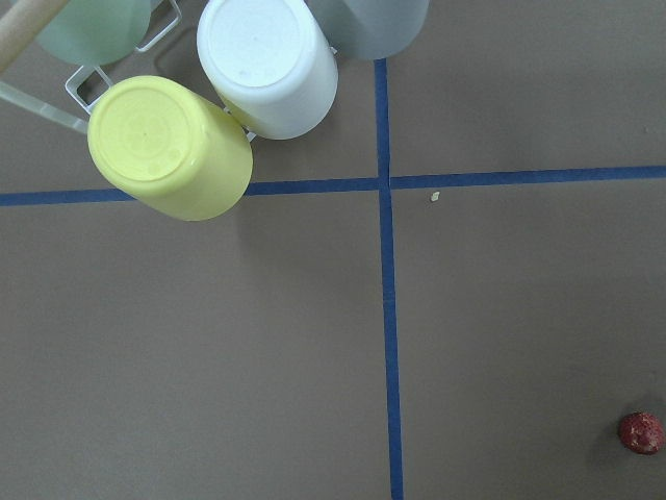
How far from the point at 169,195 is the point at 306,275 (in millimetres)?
166

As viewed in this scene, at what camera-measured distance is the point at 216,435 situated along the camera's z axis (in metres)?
0.387

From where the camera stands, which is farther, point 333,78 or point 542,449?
point 542,449

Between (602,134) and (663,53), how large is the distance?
8.0cm

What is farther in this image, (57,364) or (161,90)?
(57,364)

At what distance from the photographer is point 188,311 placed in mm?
386

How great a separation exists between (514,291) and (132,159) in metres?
0.291

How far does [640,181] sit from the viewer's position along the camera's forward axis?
0.377 metres

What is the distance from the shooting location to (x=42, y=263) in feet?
1.272

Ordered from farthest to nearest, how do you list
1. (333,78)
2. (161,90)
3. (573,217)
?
(573,217) > (333,78) > (161,90)

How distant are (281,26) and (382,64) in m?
0.172

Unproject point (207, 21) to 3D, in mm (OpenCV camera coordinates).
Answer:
(-59, -109, 227)

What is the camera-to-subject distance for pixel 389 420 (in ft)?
1.260

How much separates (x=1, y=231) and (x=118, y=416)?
0.576ft

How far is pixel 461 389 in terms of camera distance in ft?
1.255

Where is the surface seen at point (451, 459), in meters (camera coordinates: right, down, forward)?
(0.093, 0.164, 0.383)

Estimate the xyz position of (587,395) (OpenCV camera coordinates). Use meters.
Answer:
(0.200, 0.112, 0.380)

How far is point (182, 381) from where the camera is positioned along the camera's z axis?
0.387m

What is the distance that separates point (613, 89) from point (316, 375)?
1.060 ft

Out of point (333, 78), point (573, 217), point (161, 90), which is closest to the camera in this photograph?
point (161, 90)

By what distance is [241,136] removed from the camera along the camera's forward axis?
0.955 ft

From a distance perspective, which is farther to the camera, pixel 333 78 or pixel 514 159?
pixel 514 159

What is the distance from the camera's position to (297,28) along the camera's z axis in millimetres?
226
